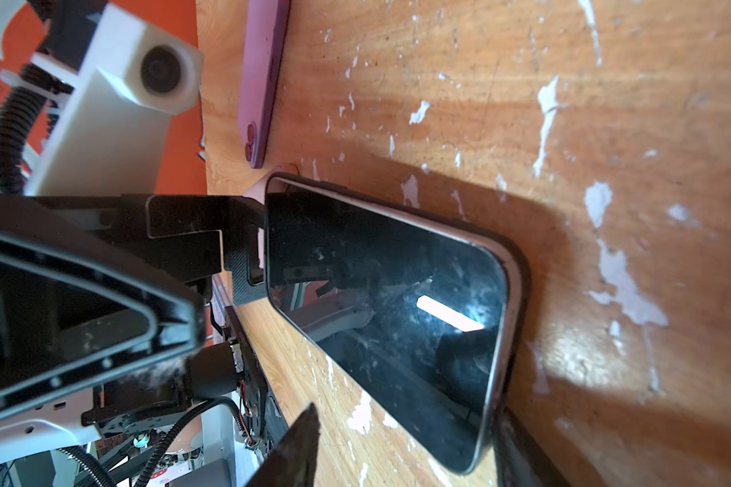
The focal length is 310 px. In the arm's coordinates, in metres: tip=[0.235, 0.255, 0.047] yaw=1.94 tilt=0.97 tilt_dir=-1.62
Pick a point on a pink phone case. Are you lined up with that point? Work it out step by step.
Pink phone case: at (263, 60)
Spot straight below the gripper: (439, 403)
Gap right in the image ~ -0.198 m
Gap up in the image ~ 0.161 m
Image right, in the arm's axes = (cos(yaw), sin(yaw)) = (cos(1.94), sin(1.94)) = (-0.361, 0.933)
Image up, in the arm's axes = (-sin(yaw), cos(yaw)) = (-0.933, -0.361)
Move = gap right * image right + gap up * image up = -0.198 * (-0.361, 0.933) + 0.161 * (-0.933, -0.361) = (-0.079, -0.243) m
Goal = tip + move = (0.235, 0.255) + (-0.079, -0.243) = (0.156, 0.012) m
Distance to move = sqrt((-0.079)**2 + (-0.243)**2) = 0.256 m
Lined up (within 0.02 m)? 0.256 >= 0.02, so no
